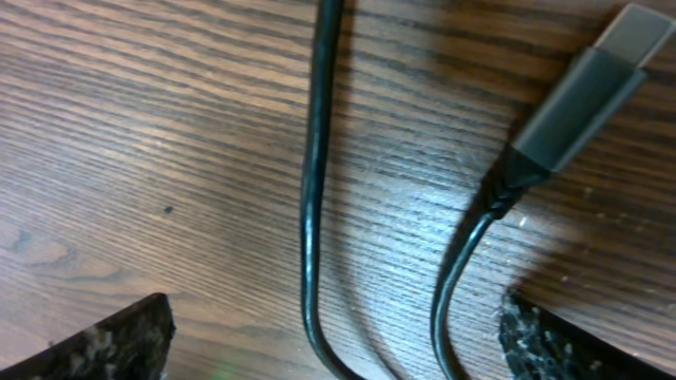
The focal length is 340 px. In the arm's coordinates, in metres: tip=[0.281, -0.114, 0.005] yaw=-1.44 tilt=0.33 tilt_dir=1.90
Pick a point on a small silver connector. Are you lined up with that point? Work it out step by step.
Small silver connector: pixel (637, 33)
Spot straight below the gripper: (351, 274)
Offset right in the picture ≈ 0.048 m
Offset up in the picture ≈ 0.072 m
Picture right, in the arm's axes = (cos(yaw), sin(yaw)) = (cos(-1.44), sin(-1.44)) = (0.130, -0.991)
Picture up, in the arm's axes = (-sin(yaw), cos(yaw)) = (0.991, 0.130)
Move = offset right * picture right + offset up * picture up = 0.048 * (0.130, -0.991) + 0.072 * (0.991, 0.130) = (0.078, -0.038) m
Goal = tip + move = (0.281, -0.114) + (0.078, -0.038) = (0.359, -0.152) m
Length of the move = sqrt(0.078^2 + (-0.038)^2) = 0.087 m
Lined up (within 0.02 m)? 0.087 >= 0.02, so no
